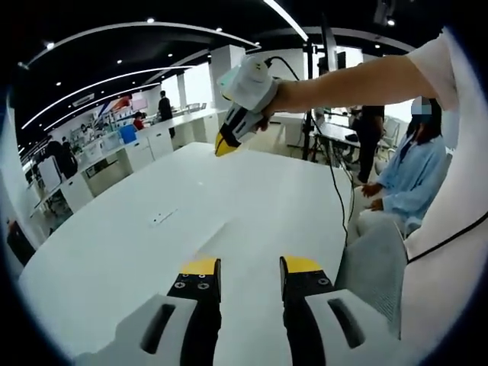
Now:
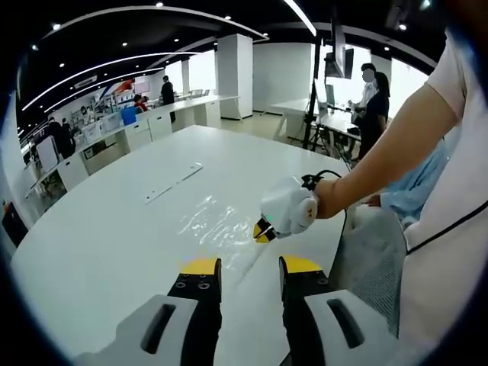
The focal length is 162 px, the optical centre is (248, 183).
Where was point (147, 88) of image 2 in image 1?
[145, 105]
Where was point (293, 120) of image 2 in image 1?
[291, 128]
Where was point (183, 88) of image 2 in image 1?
[180, 102]
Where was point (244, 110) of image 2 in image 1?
hidden
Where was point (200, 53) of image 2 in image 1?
[194, 67]
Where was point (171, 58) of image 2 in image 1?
[166, 73]
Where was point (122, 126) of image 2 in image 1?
[122, 145]
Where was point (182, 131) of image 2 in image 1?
[183, 149]
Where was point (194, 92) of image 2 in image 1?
[191, 106]
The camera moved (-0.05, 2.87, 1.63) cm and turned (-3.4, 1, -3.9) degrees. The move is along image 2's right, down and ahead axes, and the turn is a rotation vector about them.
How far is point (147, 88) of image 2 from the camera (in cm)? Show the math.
Match in image 1: (145, 105)
Lens distortion: too large to triangulate
Depth ≈ 381.7 cm
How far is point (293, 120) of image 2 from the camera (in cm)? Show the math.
Match in image 1: (291, 128)
Lens distortion: small
Corrected for the turn = (291, 128) rotated by (3.4, -1, 3.9) degrees = (293, 120)
Parallax in x = 293 - 293 = 0 px, too small to triangulate
Depth ≈ 276.2 cm
